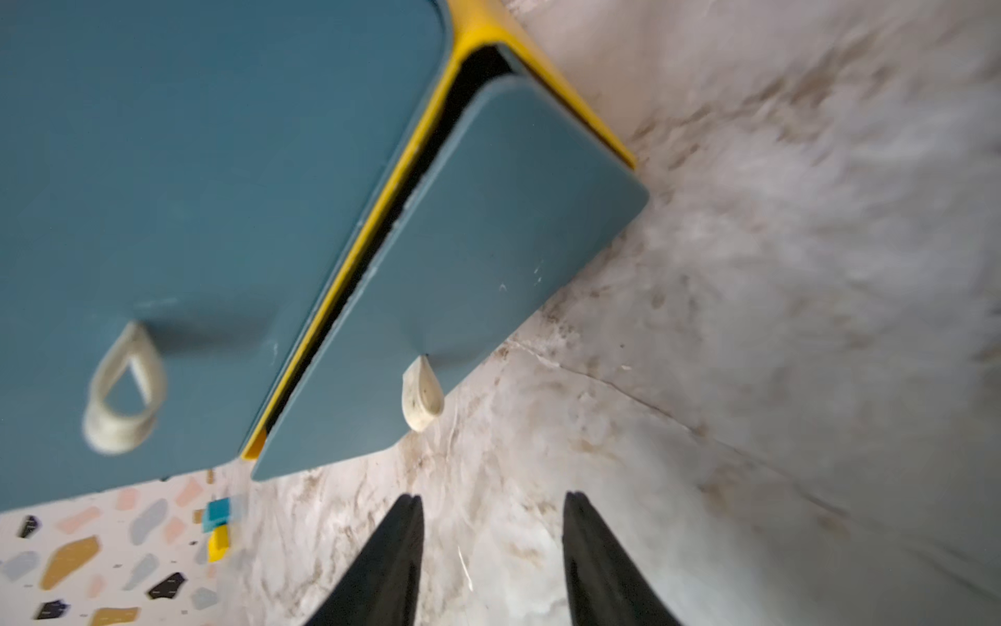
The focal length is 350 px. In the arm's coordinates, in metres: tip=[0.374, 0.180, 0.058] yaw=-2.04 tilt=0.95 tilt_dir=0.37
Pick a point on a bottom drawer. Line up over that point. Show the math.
Bottom drawer: pixel (526, 196)
Spot straight below the gripper: (581, 474)
Gap right in the image ≈ 0.019 m (as if seen from straight overhead; perspective puts the point's pixel left of the landing spot)
Gap up in the image ≈ 0.075 m
Image right, in the arm's axes = (cos(yaw), sin(yaw)) = (cos(-2.04), sin(-2.04)) = (-0.452, -0.892)
Image up, in the arm's axes = (-sin(yaw), cos(yaw)) = (0.892, -0.452)
Move = gap right × image right + gap up × image up = 0.019 × (-0.452, -0.892) + 0.075 × (0.892, -0.452) = (0.058, -0.051) m
Goal = tip + move = (0.374, 0.180) + (0.058, -0.051) = (0.432, 0.129) m
Length of the move = √(0.058² + (-0.051)²) = 0.077 m
Lined up before moving (within 0.02 m)? 0.077 ≥ 0.02, so no
